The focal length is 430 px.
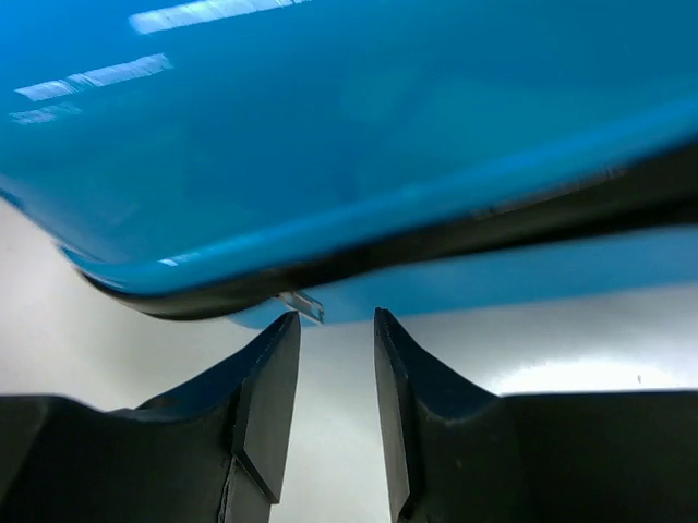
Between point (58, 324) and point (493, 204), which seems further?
point (58, 324)

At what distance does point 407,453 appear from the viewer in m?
0.064

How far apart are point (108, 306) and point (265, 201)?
235mm

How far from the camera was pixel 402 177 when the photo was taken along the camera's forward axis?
138mm

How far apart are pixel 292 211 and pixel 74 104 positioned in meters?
0.069

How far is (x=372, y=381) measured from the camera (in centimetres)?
25.9

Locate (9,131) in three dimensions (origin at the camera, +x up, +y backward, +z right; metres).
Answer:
(0.036, -0.116, -0.093)

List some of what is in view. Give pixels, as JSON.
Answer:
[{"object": "luggage", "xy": [328, 131]}]

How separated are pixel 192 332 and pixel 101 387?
0.071 metres

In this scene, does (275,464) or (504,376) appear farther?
(504,376)

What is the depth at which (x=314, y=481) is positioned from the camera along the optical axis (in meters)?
0.241

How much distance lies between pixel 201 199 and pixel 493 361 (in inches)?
7.43

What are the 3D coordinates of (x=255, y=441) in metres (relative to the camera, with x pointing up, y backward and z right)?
(-0.034, -0.082, -0.018)

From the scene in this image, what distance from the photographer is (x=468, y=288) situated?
231mm

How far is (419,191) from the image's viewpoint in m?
0.144

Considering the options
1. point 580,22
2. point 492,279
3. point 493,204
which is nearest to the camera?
point 580,22

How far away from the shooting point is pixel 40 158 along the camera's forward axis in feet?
0.399

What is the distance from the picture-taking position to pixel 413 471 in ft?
0.188
